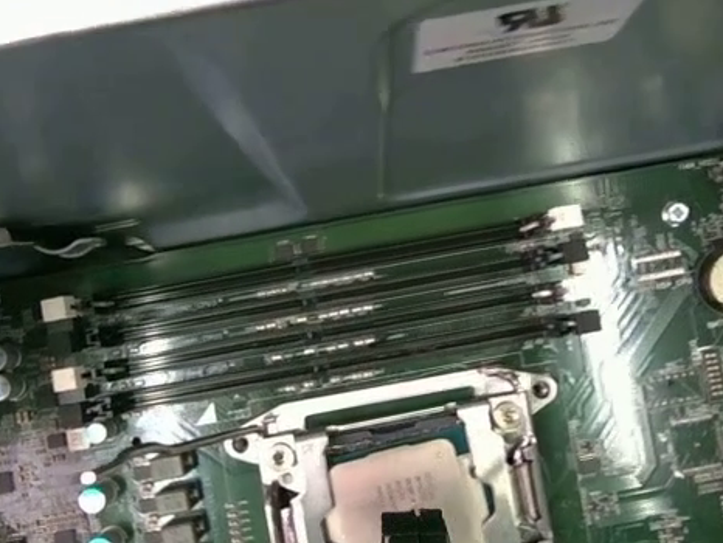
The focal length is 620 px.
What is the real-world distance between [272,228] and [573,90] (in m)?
0.106

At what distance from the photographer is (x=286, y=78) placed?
0.088 meters

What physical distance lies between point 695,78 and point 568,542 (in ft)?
0.452

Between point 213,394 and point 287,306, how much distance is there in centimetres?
3.6

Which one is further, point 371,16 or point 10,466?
point 10,466

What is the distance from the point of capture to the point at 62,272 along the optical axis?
19.3 cm

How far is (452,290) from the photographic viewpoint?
0.189m

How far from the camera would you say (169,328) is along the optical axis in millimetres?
190

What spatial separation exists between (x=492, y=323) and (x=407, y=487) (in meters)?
0.055

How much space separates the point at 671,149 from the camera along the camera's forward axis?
180mm

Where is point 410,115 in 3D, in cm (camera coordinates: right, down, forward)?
(0.9, -2.8, 11.2)

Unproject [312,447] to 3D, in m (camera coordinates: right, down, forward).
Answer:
(-0.014, 0.052, 0.181)

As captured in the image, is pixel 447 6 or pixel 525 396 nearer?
pixel 447 6

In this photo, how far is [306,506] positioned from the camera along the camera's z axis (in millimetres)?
180

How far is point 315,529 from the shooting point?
17.9cm

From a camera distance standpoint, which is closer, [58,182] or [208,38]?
[208,38]

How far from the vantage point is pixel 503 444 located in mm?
181
